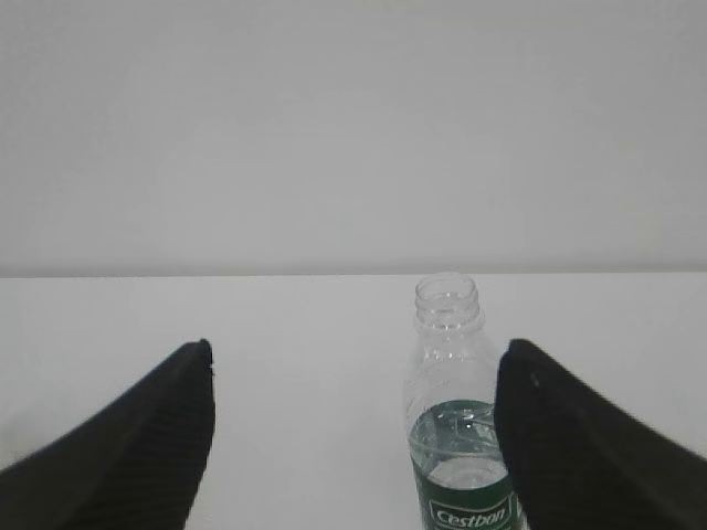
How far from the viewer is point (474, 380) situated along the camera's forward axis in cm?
26.5

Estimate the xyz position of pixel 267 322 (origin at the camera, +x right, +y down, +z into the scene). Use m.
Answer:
(-0.092, 0.082, 0.566)

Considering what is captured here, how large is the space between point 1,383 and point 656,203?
67.4cm

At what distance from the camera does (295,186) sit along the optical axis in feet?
1.941

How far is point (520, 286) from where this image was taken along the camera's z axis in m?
0.540

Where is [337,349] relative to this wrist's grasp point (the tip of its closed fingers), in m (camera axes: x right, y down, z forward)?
(-0.016, 0.072, 0.384)

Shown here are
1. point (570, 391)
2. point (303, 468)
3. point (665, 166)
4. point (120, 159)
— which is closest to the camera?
point (570, 391)

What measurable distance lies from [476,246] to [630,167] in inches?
6.39

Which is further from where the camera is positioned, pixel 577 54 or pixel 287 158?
pixel 287 158

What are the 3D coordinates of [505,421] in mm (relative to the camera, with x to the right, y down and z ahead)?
(31, 37, 113)

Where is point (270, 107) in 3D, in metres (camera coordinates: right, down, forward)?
(-0.087, -0.139, 0.550)

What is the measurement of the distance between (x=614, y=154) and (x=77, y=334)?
1.947ft

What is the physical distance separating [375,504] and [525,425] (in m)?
0.289

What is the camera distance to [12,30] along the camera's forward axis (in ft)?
1.881

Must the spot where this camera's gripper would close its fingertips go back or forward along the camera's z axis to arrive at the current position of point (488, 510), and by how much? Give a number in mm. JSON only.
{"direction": "forward", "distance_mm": 152}

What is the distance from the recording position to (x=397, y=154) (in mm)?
543

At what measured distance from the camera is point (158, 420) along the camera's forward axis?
0.090m

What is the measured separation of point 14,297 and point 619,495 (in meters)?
0.829

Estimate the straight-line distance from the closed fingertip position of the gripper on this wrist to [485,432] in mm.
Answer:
174

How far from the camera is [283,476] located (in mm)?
392

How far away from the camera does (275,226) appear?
0.626 meters

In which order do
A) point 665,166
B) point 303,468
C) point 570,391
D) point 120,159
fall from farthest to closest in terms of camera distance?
point 120,159, point 665,166, point 303,468, point 570,391

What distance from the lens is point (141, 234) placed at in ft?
2.234

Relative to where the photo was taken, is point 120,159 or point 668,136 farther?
point 120,159

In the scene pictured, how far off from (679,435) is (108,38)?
60.2cm

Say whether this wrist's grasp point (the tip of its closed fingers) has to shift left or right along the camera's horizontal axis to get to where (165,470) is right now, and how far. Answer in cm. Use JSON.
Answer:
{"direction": "left", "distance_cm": 3.1}
